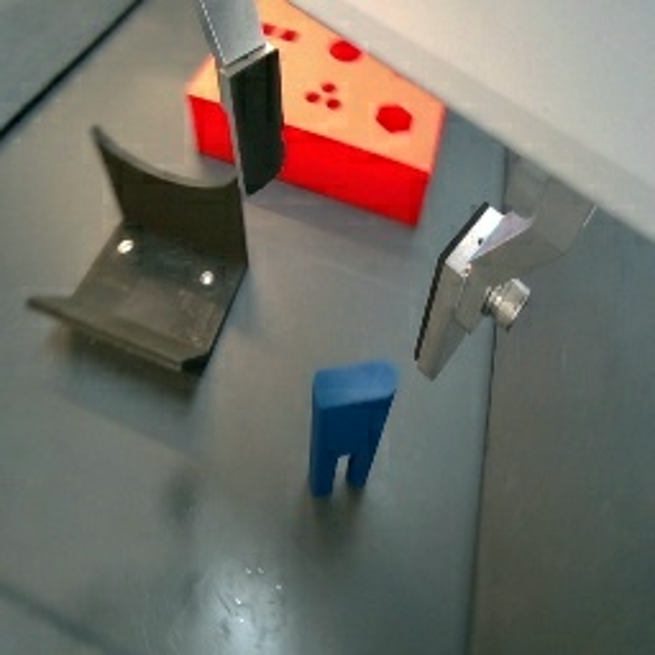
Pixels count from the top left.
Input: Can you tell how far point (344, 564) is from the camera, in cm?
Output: approx. 24.5 cm
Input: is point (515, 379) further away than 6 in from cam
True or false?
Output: true
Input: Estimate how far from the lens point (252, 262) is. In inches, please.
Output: approx. 13.6 in
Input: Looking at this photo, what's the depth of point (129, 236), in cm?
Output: approx. 34.1 cm
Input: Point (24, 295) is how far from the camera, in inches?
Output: approx. 12.6 in
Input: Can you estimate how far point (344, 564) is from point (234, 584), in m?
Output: approx. 0.067 m
